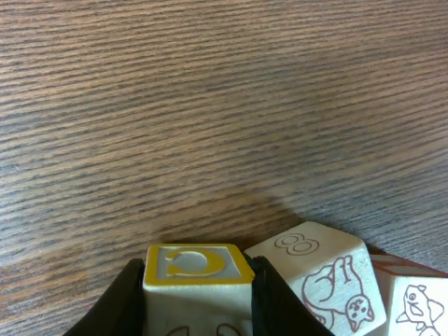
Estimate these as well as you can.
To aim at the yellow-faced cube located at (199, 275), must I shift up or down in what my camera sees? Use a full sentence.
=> Going by the hand-eye camera, the hand must shift toward the yellow-faced cube located at (199, 275) up.
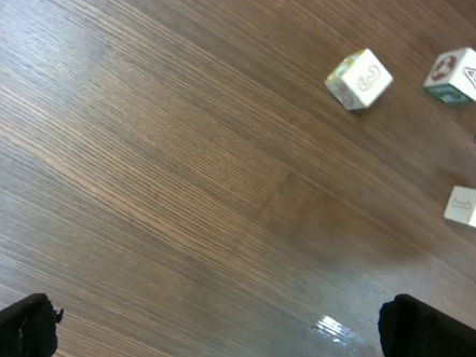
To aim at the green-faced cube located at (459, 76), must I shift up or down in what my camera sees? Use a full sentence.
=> Going by the hand-eye camera, the hand must shift toward the green-faced cube located at (459, 76) up.
